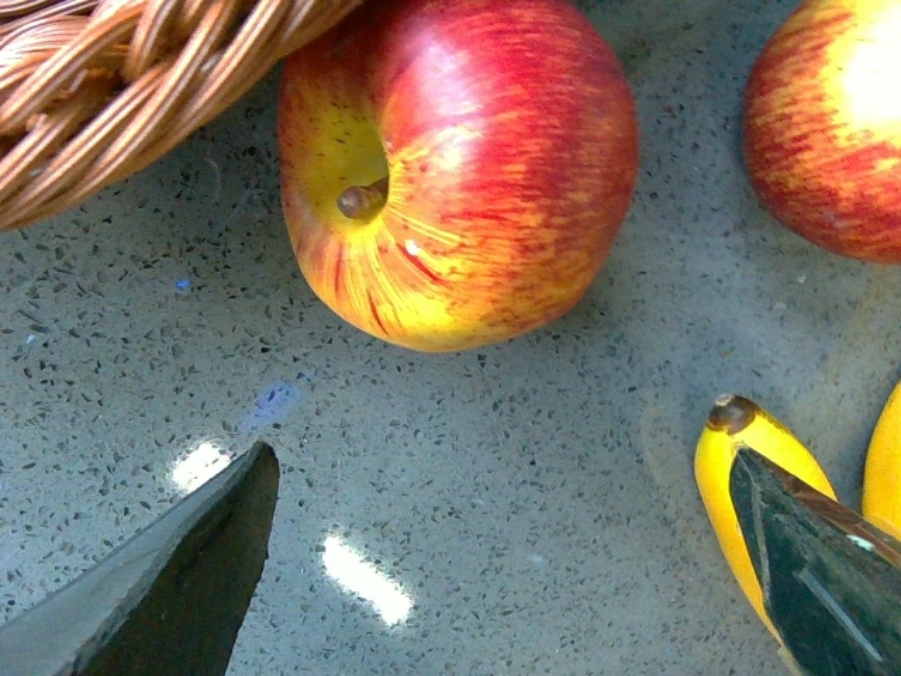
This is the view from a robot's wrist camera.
To avoid the wicker basket seen at (127, 83), the gripper should sidestep right.
Given the location of the apple seen at (456, 169), the move that brings the wicker basket seen at (127, 83) there in camera terms is 44 millimetres to the right, 9 millimetres down and 9 millimetres forward.
